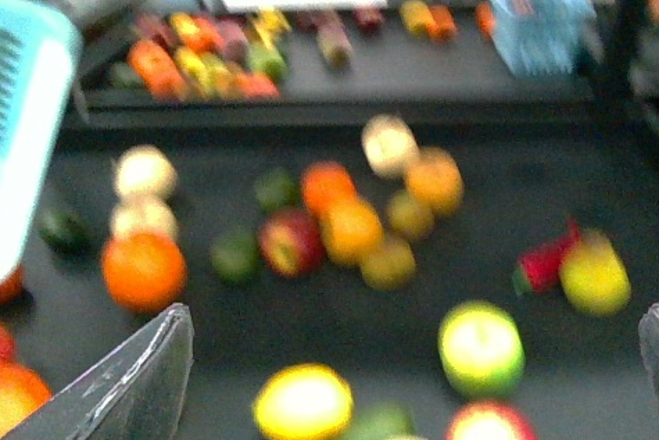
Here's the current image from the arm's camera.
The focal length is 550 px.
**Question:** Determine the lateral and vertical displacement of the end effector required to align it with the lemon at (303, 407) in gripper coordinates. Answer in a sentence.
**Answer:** Move 2.6 in left and 13.5 in down.

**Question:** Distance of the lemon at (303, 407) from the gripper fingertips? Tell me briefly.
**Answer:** Close to 17.3 in.

